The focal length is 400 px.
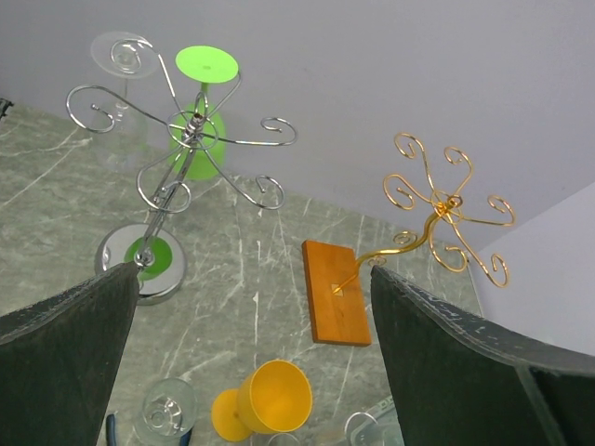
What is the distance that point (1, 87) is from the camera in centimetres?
69.4

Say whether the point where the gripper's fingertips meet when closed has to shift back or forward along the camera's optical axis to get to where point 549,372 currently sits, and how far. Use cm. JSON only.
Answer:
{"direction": "back", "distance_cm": 9.1}

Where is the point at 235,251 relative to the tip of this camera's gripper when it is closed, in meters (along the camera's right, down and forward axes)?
(-0.103, 0.036, 0.620)

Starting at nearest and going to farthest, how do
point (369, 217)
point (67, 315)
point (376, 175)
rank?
point (67, 315) → point (376, 175) → point (369, 217)

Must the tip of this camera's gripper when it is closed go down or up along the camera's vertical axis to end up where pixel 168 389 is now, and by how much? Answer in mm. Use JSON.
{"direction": "down", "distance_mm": 227}

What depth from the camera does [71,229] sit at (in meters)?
0.63

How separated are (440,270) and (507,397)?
40.62 inches

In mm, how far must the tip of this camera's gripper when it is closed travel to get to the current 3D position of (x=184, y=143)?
314

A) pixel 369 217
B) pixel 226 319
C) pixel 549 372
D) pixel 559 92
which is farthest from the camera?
pixel 369 217

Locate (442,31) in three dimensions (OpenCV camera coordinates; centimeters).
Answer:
(23.0, -30.5, 65.3)

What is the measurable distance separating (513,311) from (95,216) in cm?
96.8

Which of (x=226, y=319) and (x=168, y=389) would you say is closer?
(x=168, y=389)

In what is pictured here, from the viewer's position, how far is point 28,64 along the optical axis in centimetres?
66.3

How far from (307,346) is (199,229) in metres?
0.29

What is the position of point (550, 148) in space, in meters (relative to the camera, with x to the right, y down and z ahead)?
(0.516, -0.153, 0.852)

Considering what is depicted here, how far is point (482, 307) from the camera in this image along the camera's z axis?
42.21 inches

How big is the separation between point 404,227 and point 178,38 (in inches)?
27.60

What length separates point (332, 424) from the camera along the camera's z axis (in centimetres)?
67.4

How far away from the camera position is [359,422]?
1.585 feet

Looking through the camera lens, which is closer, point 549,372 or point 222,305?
point 549,372

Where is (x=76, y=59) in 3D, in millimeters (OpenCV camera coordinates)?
(-381, -281, 663)

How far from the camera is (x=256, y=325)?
703 mm

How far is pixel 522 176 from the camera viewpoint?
91.4 cm

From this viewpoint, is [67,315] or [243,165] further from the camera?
[243,165]

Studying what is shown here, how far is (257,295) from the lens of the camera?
0.74m

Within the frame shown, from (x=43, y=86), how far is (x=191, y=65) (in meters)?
0.41

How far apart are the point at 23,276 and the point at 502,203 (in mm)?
983
